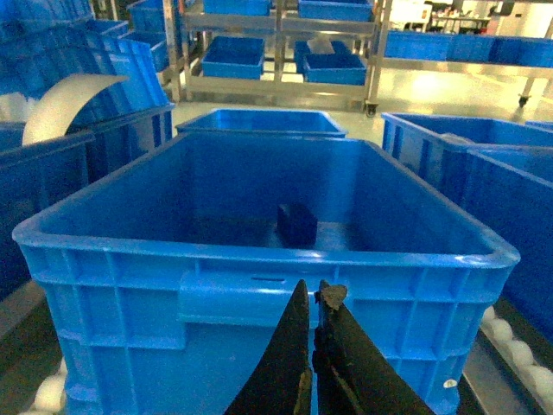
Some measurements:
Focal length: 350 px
depth of the spot at (456, 339) (meters): 0.239
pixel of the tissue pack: Not visible.
the dark block camera depth (meters): 0.551
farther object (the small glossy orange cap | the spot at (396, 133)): Not in the image.
